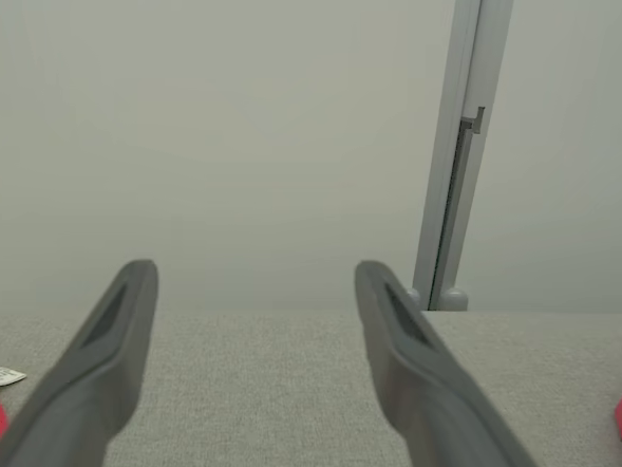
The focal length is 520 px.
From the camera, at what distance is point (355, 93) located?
2.121ft

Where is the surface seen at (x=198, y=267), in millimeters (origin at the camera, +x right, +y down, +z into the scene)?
(-159, 50, 713)

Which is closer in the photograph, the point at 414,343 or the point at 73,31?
the point at 414,343

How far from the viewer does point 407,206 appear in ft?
2.321

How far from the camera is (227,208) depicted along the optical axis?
68.6 centimetres

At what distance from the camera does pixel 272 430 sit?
0.969 feet

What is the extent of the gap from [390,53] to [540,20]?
18.2 cm

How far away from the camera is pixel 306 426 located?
301 millimetres

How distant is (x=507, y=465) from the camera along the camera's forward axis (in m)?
0.064

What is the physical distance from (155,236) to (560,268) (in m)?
0.576

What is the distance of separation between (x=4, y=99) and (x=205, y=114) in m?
0.250

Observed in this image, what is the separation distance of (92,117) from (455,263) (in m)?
0.529

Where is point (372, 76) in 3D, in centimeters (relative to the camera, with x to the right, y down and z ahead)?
(7.4, -19.2, 64.2)

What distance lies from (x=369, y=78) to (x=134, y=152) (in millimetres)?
309

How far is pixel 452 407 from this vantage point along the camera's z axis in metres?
0.072

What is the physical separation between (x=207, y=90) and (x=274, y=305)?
1.027 ft

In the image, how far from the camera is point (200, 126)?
2.110 ft

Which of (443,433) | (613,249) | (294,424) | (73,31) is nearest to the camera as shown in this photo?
(443,433)

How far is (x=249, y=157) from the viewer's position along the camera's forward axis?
664mm

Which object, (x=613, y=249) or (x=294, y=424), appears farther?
(x=613, y=249)

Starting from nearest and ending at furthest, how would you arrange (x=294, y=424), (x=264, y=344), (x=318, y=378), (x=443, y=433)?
(x=443, y=433) < (x=294, y=424) < (x=318, y=378) < (x=264, y=344)

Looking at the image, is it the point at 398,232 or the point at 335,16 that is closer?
the point at 335,16

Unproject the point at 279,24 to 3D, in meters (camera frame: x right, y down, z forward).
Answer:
(-0.038, -0.246, 0.610)
